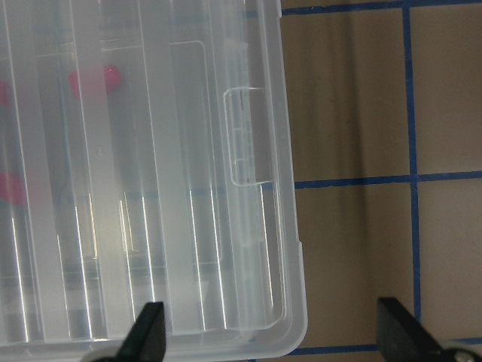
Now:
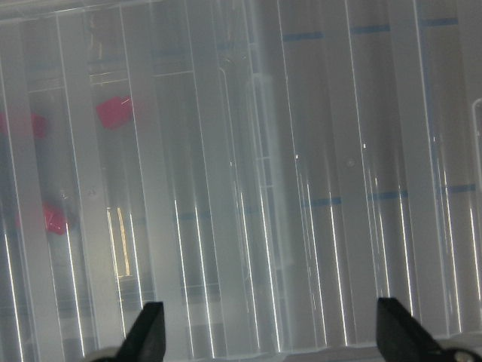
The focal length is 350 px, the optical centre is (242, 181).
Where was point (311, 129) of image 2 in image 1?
[296, 108]
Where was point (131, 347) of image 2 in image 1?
on the gripper
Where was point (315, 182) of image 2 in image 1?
[298, 163]
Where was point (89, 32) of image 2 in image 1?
out of view
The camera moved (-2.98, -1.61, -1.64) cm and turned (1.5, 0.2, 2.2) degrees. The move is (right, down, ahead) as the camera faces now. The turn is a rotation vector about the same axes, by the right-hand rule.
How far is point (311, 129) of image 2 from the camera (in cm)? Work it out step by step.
Same point in image 1: (296, 108)
Lens distortion: small
With the camera's turn undone = (296, 108) rotated by (-1.5, -0.2, -2.2) degrees = (292, 116)
Disparity in x = 292 - 311 = -19 px
Pixels from centre = 292 - 242 = 50 px
Depth = (focal length * move right - pixels from centre * move ahead) / disparity = (350 * (-2.98) - 50 * (-1.64)) / (-19) = (-1043 - (-82)) / (-19) = -961 / (-19) = 50.6 cm
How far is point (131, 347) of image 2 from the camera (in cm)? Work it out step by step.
Same point in image 1: it moves with the camera, so can't triangulate
Depth ~ 11.2 cm
